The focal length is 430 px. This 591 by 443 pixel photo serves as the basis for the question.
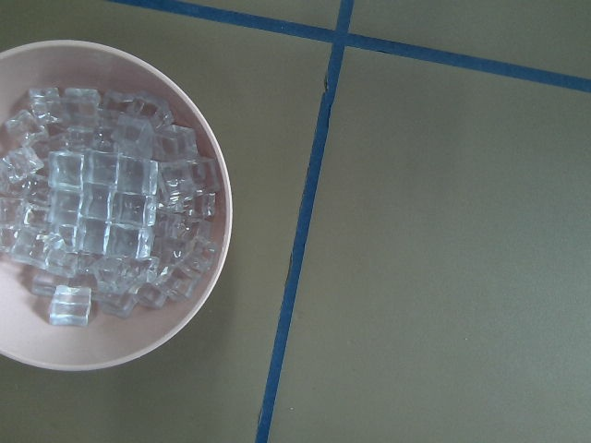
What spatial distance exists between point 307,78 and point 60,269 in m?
0.237

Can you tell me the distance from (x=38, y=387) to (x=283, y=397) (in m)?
0.210

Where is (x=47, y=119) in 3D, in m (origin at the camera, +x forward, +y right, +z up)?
(0.299, -0.175, 0.071)

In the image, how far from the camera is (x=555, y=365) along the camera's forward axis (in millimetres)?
357

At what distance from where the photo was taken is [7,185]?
30.7 centimetres

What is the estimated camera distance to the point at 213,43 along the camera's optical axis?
0.345 m

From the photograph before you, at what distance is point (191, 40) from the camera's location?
1.131 ft

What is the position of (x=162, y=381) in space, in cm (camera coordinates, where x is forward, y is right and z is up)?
(36.3, -11.4, -13.7)

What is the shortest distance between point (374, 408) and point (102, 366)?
0.221 meters

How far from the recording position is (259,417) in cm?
36.4

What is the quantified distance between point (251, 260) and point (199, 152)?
0.101 meters

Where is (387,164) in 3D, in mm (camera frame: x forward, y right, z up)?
(348, 74, 45)

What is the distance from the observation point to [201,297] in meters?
0.264

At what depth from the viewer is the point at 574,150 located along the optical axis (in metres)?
0.345

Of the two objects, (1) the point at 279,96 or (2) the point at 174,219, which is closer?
(2) the point at 174,219

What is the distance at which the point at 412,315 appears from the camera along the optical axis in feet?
1.169

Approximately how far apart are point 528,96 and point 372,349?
0.795ft

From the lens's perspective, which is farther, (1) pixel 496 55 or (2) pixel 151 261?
(1) pixel 496 55

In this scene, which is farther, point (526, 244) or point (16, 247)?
point (526, 244)

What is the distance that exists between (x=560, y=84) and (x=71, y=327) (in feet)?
1.372

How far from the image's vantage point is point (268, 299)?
35.7 cm
